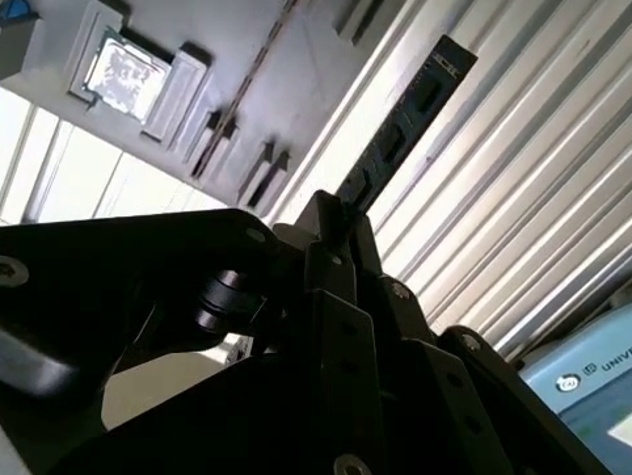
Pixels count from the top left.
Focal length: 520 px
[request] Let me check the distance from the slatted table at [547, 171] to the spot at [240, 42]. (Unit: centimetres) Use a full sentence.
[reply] The straight-line distance between the slatted table at [547, 171] and the spot at [240, 42] is 20.1 cm.
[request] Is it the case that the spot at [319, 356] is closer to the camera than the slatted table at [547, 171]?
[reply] Yes
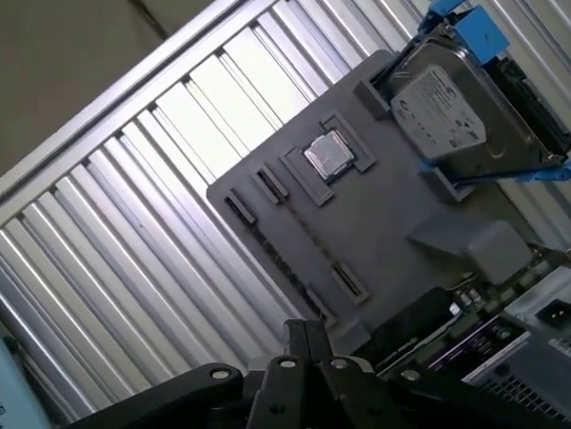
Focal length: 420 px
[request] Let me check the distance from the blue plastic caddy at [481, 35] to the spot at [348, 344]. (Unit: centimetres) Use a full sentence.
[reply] The straight-line distance between the blue plastic caddy at [481, 35] and the spot at [348, 344] is 26.5 cm.
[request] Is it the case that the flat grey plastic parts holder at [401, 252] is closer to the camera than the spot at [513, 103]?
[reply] No
